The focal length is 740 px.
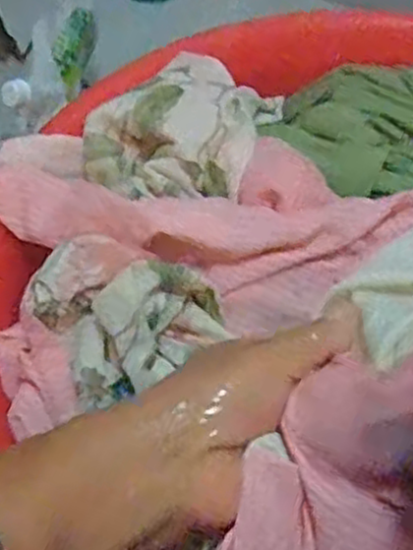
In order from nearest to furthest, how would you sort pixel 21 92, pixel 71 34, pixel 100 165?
pixel 100 165, pixel 21 92, pixel 71 34

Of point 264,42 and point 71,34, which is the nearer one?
point 264,42

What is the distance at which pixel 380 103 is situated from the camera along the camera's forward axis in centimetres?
48.8

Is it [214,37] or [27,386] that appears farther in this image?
[214,37]

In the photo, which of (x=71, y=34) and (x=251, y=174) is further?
(x=71, y=34)

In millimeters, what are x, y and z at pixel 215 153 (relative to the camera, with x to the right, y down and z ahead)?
(5, -65, 406)

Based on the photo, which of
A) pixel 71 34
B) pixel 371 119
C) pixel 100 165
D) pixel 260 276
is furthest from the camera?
pixel 71 34

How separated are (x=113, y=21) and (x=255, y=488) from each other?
972 mm

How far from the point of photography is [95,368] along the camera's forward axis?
1.194ft

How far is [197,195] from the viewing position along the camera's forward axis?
0.40 meters

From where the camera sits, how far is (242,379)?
11.86 inches

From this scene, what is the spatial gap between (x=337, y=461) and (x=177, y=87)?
250 mm

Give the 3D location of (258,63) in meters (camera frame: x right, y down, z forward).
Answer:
(0.036, -0.146, 0.525)

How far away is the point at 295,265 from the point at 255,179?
0.05 meters

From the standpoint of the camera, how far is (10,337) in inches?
15.56

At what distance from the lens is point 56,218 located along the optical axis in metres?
0.41

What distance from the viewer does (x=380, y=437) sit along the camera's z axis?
25.0 centimetres

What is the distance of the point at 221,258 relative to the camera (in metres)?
0.39

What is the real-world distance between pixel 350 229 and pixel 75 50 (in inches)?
18.18

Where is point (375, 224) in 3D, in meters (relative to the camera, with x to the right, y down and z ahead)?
(0.089, -0.026, 0.398)

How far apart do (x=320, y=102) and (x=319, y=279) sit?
0.17 metres

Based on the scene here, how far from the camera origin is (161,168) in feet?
1.35

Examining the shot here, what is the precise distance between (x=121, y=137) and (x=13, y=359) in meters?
0.14
